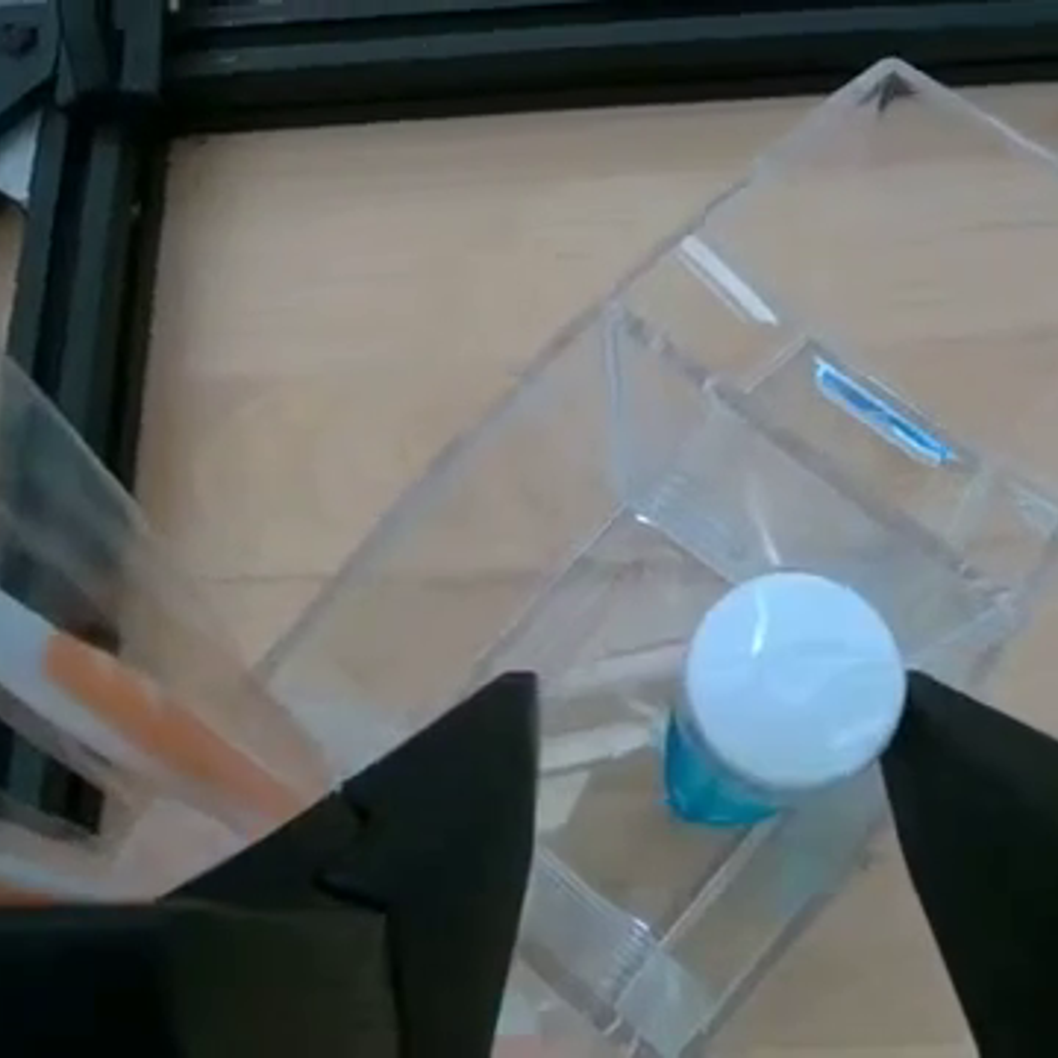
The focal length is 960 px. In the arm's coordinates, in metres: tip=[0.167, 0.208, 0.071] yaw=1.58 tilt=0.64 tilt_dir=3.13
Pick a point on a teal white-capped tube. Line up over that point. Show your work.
Teal white-capped tube: at (786, 689)
Going straight down, the gripper lands at: (706, 704)
Offset right in the picture ≈ 0.006 m
Offset up in the picture ≈ 0.000 m
Picture right, in the arm's axes = (cos(yaw), sin(yaw)) = (cos(1.58), sin(1.58)) = (-0.009, 1.000)
Picture up, in the arm's axes = (-sin(yaw), cos(yaw)) = (-1.000, -0.009)
Move = offset right · picture right + offset up · picture up = 0.006 · (-0.009, 1.000) + 0.000 · (-1.000, -0.009) = (0.000, 0.006) m
Goal = tip + move = (0.167, 0.208) + (0.000, 0.006) = (0.167, 0.214) m
Length of the move = √(0.000² + 0.006²) = 0.006 m
Lined up before moving (within 0.02 m)? 0.006 < 0.02, so yes
